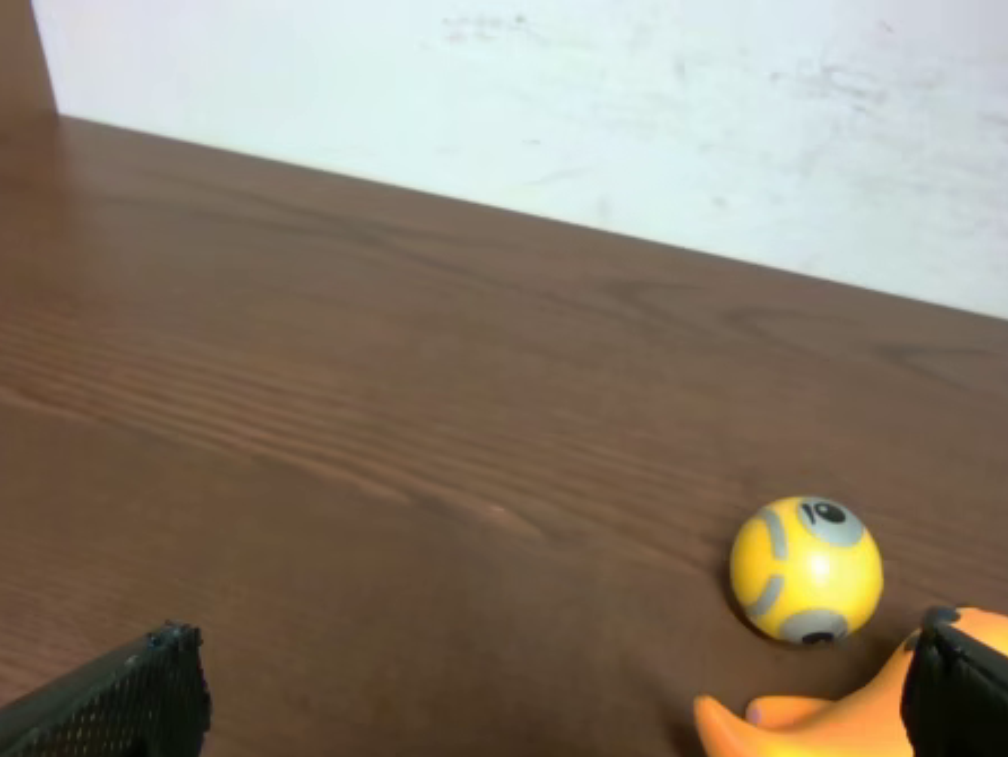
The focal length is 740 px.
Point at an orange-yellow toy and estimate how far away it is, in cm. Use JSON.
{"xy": [819, 755], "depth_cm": 20.2}
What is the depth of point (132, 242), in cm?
49.7
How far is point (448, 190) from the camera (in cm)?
63.3
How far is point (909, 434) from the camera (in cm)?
43.9
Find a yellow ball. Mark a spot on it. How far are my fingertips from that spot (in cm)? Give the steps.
Where the fingertips would meet: pixel (537, 667), depth ≈ 9.5 cm
Yellow ball: pixel (803, 552), depth ≈ 27.3 cm
Forward = object depth - fingertip depth = 27.3 - 9.5 = 17.8 cm
Right of the fingertips ≈ 9.7 cm
Down from the fingertips ≈ 2.0 cm
Total distance = √(forward² + right² + down²) = √(17.8² + 9.7² + 2.0²) = 20.4 cm
